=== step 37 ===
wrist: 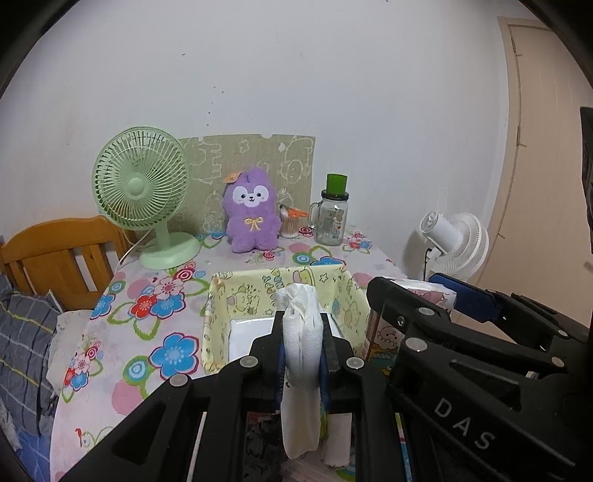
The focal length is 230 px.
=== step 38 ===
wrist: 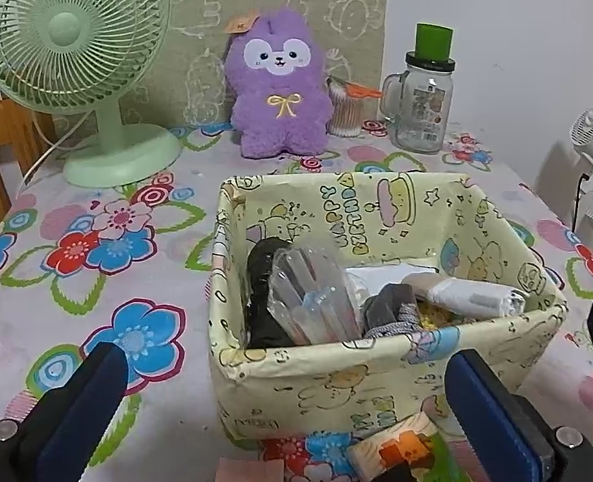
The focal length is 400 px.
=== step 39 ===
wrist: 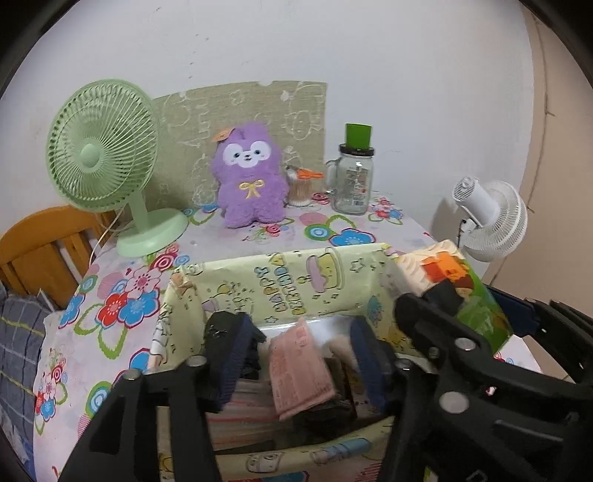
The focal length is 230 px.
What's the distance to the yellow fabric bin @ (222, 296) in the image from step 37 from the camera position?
309 mm
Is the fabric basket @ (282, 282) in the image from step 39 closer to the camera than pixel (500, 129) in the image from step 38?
yep
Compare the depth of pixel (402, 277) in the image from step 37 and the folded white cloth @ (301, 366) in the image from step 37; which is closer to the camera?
the folded white cloth @ (301, 366) in the image from step 37
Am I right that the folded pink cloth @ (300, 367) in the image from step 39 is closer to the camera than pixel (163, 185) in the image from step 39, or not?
yep
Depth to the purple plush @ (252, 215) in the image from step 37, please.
536 mm
